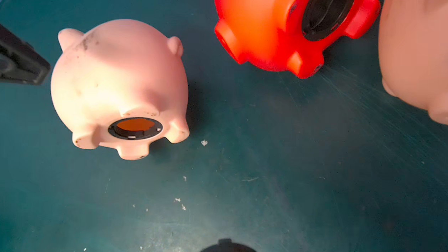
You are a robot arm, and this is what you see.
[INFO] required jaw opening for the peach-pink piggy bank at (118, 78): 11 cm
